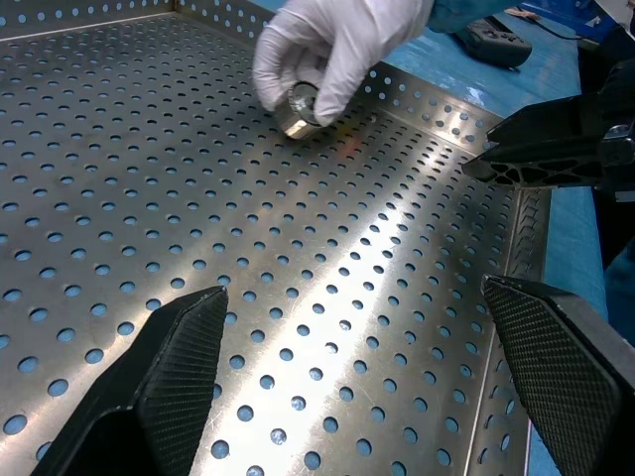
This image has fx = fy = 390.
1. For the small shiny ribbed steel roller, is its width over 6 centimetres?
no
